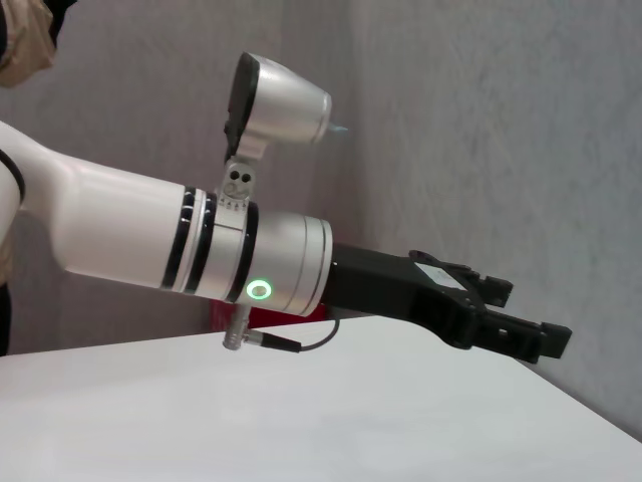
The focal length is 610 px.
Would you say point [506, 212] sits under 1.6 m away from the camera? yes
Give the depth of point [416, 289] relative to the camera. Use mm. 339 mm
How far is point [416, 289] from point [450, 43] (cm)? 60.7 cm
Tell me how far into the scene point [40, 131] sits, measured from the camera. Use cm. 130.0 cm
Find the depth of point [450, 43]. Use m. 0.851 m
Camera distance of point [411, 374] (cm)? 67.1 cm
